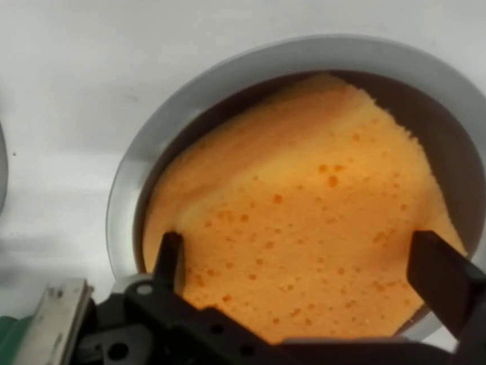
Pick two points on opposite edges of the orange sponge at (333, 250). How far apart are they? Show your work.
Physical size ≈ 11.2 cm
Endpoints: (206, 135), (408, 318)
Size in pixels = √((408 − 206)² + (318 − 135)²) = 273 px
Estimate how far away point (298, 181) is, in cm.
14.1
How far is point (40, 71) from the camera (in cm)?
14.0
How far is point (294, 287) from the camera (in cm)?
16.0
